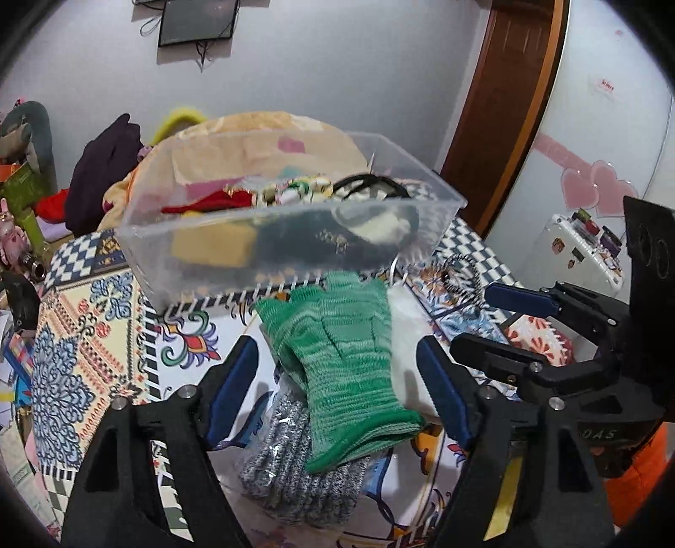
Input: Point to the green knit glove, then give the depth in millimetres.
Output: (338, 354), 121 mm
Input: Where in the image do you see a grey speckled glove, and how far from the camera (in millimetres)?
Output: (295, 476), 91 mm
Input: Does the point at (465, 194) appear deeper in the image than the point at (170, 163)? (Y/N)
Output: Y
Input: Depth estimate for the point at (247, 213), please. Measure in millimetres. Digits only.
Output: 136
